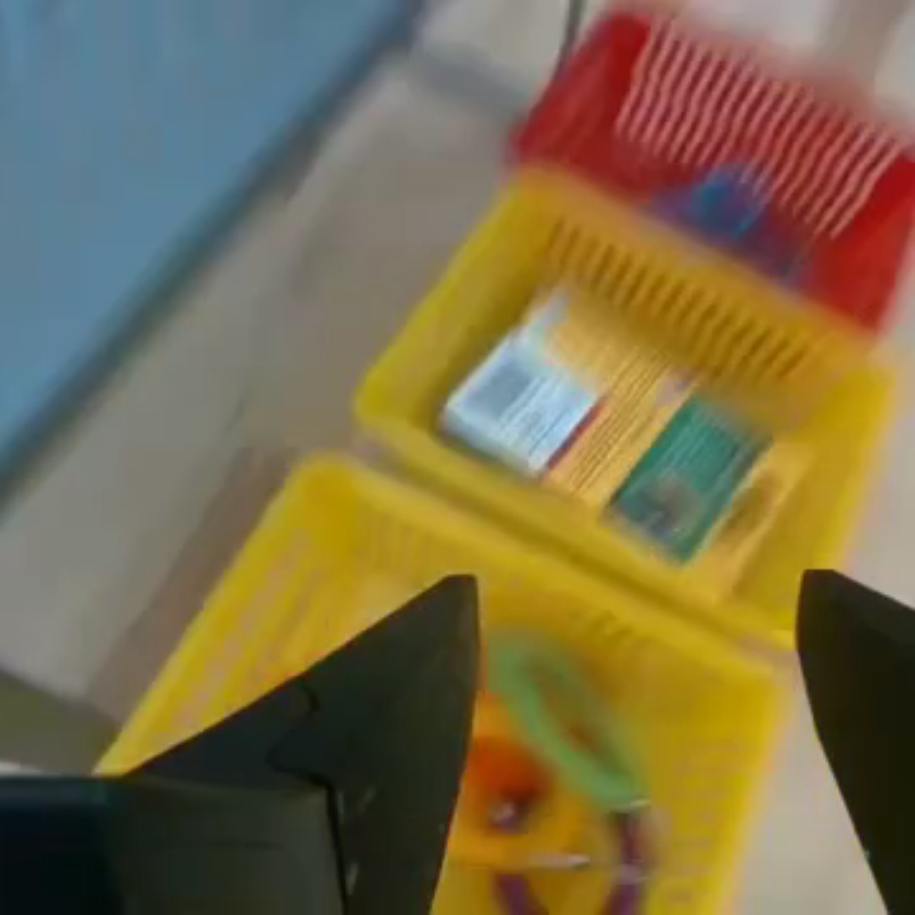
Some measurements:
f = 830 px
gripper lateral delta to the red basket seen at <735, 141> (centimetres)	6.0 to the right
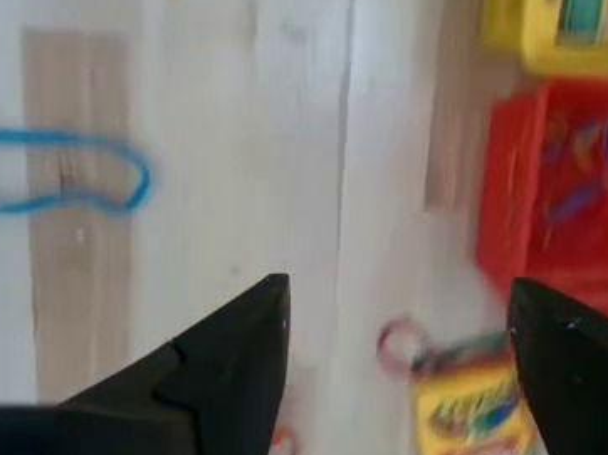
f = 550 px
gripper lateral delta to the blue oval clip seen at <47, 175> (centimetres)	13.2 to the left
